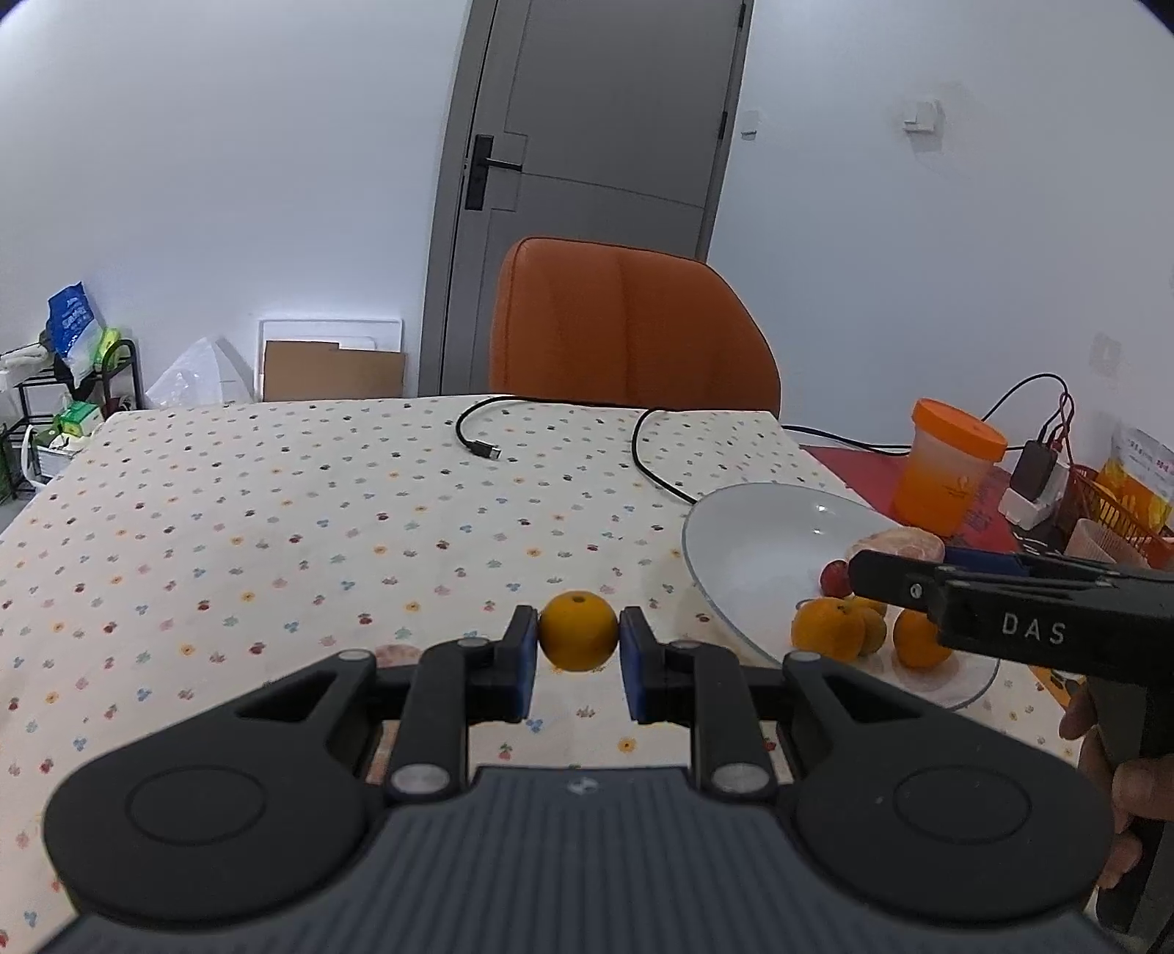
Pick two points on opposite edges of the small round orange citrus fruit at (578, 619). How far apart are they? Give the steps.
Actual size ≈ 2.3 cm
Edge pixels: (578, 591), (578, 672)
Size in pixels = 672 − 591 = 81 px
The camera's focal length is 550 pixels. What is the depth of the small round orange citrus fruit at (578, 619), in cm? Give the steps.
Depth = focal length × actual size / size in pixels = 550 × 2.3 / 81 = 15.6 cm
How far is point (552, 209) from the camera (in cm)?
152.9
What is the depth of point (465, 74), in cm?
123.5
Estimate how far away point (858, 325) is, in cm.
110.3
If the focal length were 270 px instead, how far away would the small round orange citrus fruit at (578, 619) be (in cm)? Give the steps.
Depth = focal length × actual size / size in pixels = 270 × 2.3 / 81 = 7.7 cm
